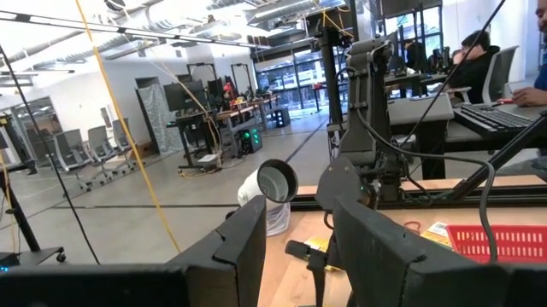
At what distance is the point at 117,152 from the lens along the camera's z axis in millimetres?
5210

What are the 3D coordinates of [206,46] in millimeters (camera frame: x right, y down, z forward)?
(-1451, -2310, 5776)

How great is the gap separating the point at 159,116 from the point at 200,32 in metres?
1.853

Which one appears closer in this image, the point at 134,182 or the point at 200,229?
the point at 200,229

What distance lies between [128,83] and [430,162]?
231.55 inches

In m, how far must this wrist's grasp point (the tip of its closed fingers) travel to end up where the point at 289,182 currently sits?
0.594

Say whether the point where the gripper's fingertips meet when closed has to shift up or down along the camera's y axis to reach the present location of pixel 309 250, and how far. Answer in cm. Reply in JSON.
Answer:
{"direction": "down", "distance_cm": 13.1}

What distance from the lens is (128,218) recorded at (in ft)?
10.819

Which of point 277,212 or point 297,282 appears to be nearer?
point 297,282

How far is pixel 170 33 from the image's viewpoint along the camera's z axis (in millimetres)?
5026

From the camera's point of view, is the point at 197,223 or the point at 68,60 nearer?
the point at 197,223

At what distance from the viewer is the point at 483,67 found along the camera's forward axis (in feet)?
8.557

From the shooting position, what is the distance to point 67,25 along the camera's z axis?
3931 mm

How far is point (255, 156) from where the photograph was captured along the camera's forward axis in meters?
4.907

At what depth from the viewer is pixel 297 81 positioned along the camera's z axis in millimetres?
5562

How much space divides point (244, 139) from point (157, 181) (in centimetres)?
165.2

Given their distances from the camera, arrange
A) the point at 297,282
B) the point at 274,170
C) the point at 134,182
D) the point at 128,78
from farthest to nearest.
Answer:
the point at 128,78 → the point at 134,182 → the point at 274,170 → the point at 297,282

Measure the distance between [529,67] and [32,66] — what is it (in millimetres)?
8148

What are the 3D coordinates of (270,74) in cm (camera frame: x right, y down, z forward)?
(-10.6, -170.0, 573.6)

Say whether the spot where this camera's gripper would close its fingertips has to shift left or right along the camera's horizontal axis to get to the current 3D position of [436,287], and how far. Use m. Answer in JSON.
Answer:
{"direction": "right", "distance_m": 0.019}

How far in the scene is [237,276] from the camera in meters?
0.059

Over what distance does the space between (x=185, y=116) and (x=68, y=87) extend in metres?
2.463

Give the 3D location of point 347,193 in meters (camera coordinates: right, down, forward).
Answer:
(0.095, 0.049, 0.368)

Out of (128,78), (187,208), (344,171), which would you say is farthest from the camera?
(128,78)

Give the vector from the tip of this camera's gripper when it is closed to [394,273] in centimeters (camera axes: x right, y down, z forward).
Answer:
(1.7, 0.8, -4.7)

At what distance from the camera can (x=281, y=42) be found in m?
5.759

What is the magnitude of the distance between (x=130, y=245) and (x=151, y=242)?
0.225m
